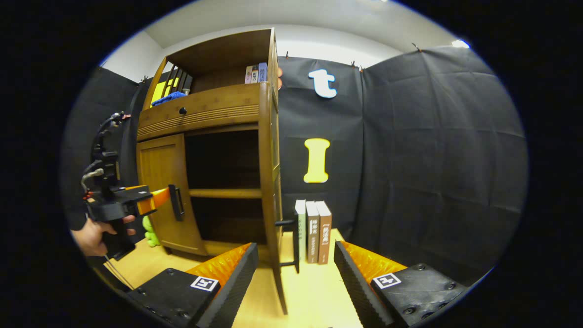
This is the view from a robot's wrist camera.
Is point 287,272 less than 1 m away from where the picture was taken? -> yes
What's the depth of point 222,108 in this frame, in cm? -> 41.5 cm
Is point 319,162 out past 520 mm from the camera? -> yes
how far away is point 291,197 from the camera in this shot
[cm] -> 98.1 cm
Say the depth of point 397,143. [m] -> 0.768 m
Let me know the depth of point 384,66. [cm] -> 77.5 cm
